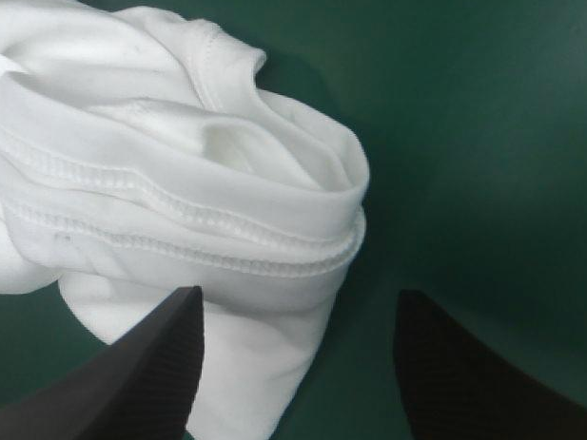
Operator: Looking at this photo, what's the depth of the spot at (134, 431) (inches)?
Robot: 3.0in
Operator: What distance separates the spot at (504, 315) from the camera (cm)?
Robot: 13.7cm
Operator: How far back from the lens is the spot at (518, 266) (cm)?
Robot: 13.3cm
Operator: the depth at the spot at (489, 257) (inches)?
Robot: 5.4in
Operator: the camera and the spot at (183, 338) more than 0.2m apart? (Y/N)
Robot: N
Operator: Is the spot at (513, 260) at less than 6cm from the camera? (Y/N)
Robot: N
